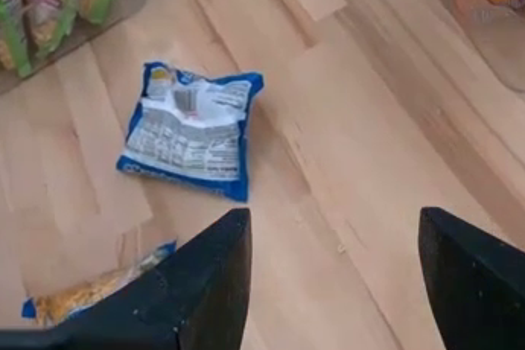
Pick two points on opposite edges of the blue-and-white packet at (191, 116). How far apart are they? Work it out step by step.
Real size ≈ 10.6 cm
Edge pixels: (182, 182), (197, 75)
Size in pixels = √((197 − 182)² + (182 − 75)²) = 108 px
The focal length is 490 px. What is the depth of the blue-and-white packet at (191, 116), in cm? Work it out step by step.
Distance from the camera = focal length × real size / size in pixels = 490 × 10.6 / 108 = 48.1 cm
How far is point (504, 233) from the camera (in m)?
0.388
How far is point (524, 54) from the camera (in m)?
0.450
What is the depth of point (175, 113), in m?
0.455
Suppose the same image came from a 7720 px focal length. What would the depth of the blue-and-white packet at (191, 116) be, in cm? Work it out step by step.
Distance from the camera = focal length × real size / size in pixels = 7720 × 10.6 / 108 = 757.7 cm
